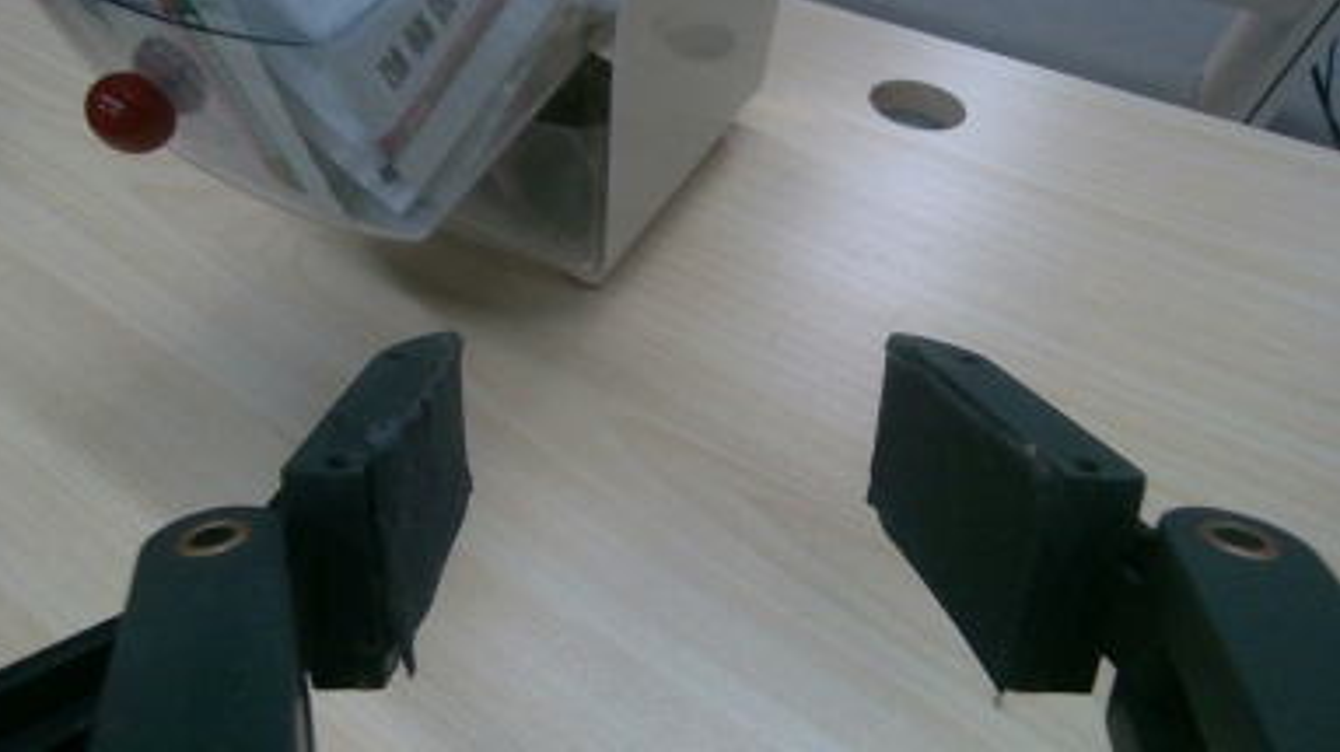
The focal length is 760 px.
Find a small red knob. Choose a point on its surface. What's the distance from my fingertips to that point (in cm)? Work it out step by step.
Where the fingertips would meet: at (660, 376), depth ≈ 11.2 cm
Small red knob: at (131, 110), depth ≈ 16.1 cm
Ahead = object depth - fingertip depth = 16.1 - 11.2 = 4.9 cm
Right of the fingertips ≈ -10.9 cm
Down from the fingertips ≈ -5.4 cm
Total distance = √(ahead² + right² + down²) = √(4.9² + (-10.9)² + (-5.4)²) = 13.1 cm
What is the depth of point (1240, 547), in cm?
6.4
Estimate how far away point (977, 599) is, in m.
0.079
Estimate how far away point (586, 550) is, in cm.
22.2
